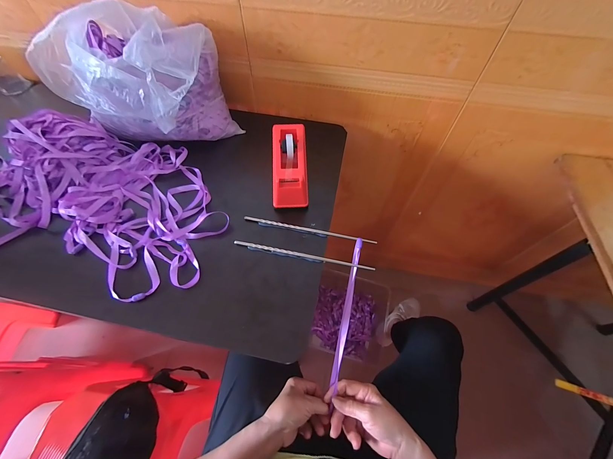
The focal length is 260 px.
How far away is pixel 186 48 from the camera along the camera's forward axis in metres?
0.44

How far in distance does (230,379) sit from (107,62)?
587 millimetres

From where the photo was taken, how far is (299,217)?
1.558ft

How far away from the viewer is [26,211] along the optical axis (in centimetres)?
46.0

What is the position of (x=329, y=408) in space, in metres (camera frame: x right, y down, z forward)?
(0.037, 0.293, 0.420)

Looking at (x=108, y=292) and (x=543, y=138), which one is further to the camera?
(x=543, y=138)

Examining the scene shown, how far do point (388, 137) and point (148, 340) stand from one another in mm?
1177

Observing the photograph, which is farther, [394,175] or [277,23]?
[394,175]

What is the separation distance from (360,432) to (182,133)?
621 millimetres

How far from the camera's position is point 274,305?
368mm

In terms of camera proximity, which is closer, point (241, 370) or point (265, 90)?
point (241, 370)

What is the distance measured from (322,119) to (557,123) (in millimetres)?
472

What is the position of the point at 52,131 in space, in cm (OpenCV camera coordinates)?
(-46.0, -17.7, 46.8)

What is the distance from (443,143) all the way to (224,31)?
1.747ft

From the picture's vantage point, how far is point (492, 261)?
101.0 centimetres

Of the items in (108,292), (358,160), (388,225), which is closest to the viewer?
(108,292)

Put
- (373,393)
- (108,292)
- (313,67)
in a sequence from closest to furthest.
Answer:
1. (108,292)
2. (373,393)
3. (313,67)

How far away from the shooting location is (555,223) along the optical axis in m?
0.76

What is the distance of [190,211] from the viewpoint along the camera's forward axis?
0.45 meters

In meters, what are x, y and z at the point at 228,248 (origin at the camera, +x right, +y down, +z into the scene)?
(-0.125, 0.031, 0.415)

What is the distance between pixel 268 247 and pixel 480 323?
112.1 cm

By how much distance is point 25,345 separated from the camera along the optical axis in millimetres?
1028

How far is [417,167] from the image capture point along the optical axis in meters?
0.70
